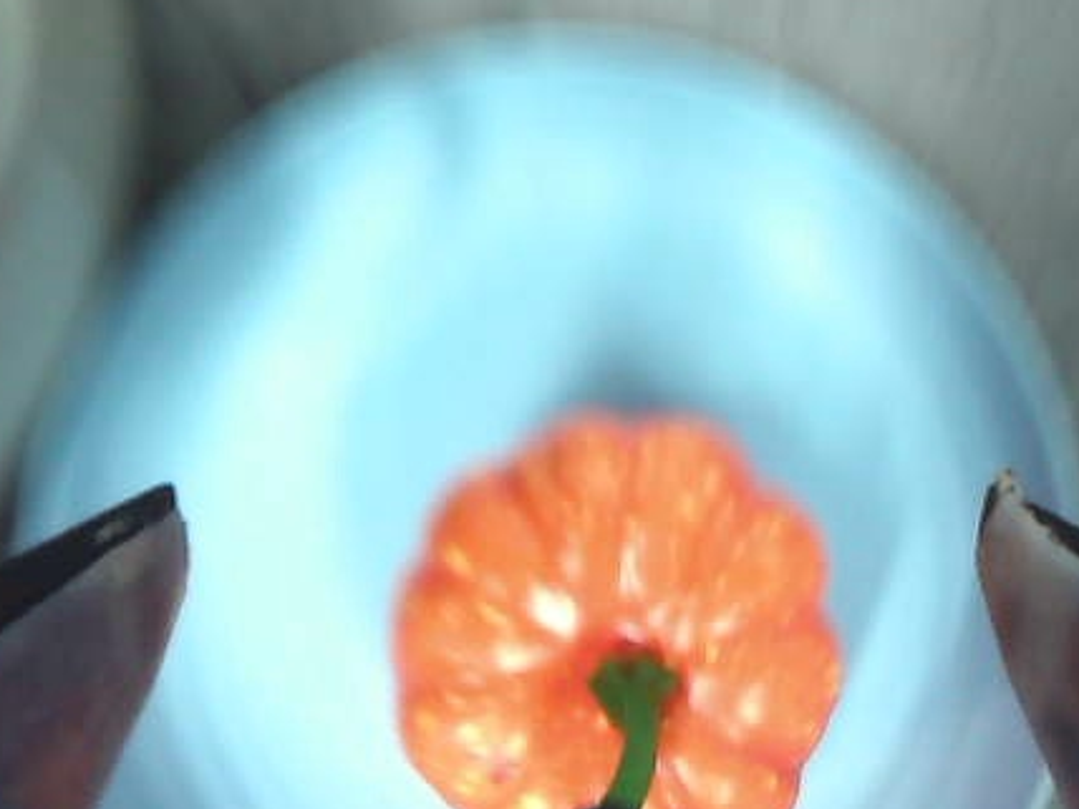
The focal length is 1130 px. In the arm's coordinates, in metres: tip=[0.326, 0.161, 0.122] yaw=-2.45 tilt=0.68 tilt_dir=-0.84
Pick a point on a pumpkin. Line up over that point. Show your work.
Pumpkin: pixel (618, 664)
Where the gripper would land: (594, 554)
Gap right in the picture ≈ 0.004 m
Gap up in the picture ≈ -0.016 m
Picture right, in the arm's axes = (cos(yaw), sin(yaw)) = (cos(-2.45), sin(-2.45)) = (-0.770, -0.638)
Picture up, in the arm's axes = (-sin(yaw), cos(yaw)) = (0.638, -0.770)
Move = gap right × picture right + gap up × picture up = 0.004 × (-0.770, -0.638) + (-0.016) × (0.638, -0.770) = (-0.013, 0.010) m
New position = tip + move = (0.326, 0.161) + (-0.013, 0.010) = (0.313, 0.171) m
Length of the move = √((-0.013)² + 0.010²) = 0.016 m
Lined up before moving (within 0.02 m)? 0.016 < 0.02, so yes
